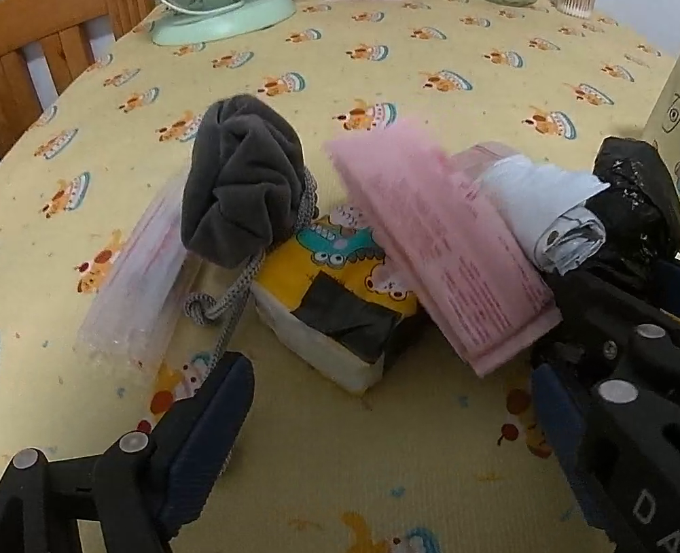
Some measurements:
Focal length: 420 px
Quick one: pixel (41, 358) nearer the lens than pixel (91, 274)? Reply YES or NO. YES
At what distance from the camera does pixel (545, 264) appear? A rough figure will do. 12 cm or so.
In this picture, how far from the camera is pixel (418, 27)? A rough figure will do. 36 cm.
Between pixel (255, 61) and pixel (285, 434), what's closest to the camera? pixel (285, 434)
